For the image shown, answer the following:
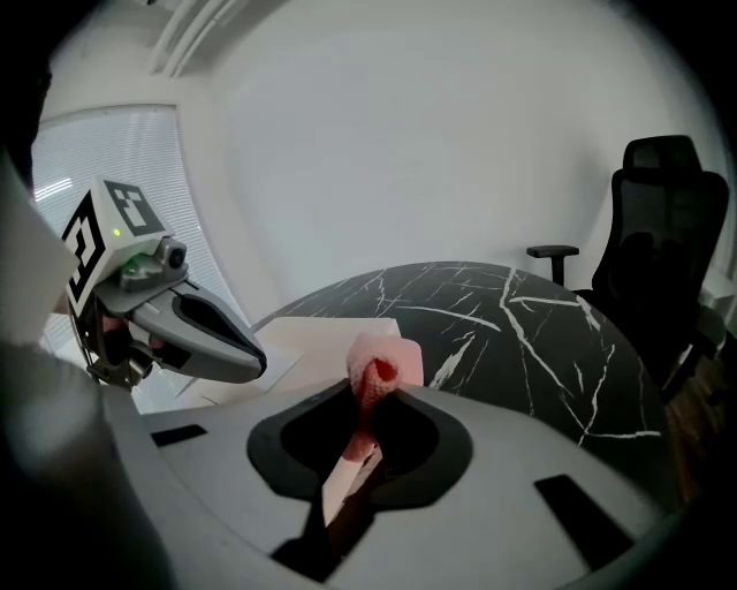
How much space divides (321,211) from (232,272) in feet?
2.45

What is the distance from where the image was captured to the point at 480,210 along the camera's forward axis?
59.5 centimetres

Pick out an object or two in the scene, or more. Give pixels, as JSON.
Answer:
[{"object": "small pink cloth", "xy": [374, 356]}]

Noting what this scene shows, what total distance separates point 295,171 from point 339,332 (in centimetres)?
95.4

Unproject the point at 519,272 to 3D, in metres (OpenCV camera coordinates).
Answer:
(0.285, -0.040, 0.267)

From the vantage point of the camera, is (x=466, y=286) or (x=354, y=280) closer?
(x=466, y=286)

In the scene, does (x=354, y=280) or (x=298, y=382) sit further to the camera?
(x=354, y=280)

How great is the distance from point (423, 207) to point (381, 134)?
36.4 cm

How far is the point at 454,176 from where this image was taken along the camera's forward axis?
57.5cm

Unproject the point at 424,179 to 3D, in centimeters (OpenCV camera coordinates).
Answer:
(22.6, -46.5, 61.6)

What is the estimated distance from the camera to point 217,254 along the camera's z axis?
0.91 m

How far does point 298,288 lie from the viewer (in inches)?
44.05

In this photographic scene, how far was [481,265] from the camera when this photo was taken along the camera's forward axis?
353 millimetres

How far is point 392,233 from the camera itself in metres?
0.76

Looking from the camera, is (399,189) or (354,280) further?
(399,189)

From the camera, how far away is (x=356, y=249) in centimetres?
85.8

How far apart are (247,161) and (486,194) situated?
1.32 m

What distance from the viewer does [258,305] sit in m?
1.13
